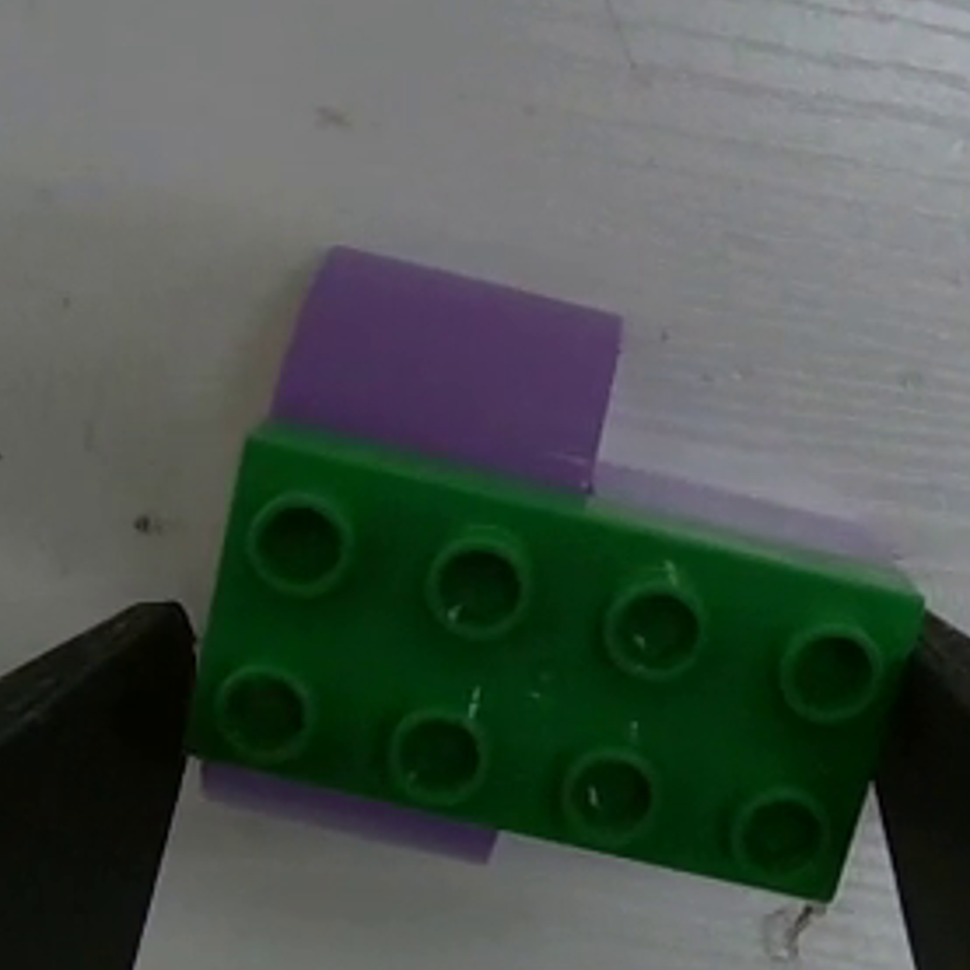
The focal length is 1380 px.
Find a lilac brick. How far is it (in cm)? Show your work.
Position in the image: (477, 376)
Edges: (299, 329), (608, 406)
Size in pixels = sqrt((608 - 299)**2 + (406 - 329)**2) = 318 px
True size ~ 3.1 cm
Depth = focal length * true size / size in pixels = 1380 * 3.1 / 318 = 13.5 cm
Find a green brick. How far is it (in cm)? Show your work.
Position in the image: (477, 649)
Edges: (219, 584), (875, 745)
Size in pixels = sqrt((875 - 219)**2 + (745 - 584)**2) = 675 px
True size ~ 6.1 cm
Depth = focal length * true size / size in pixels = 1380 * 6.1 / 675 = 12.5 cm
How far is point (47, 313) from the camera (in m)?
0.15
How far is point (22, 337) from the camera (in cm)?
14.7
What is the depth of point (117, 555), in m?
0.15
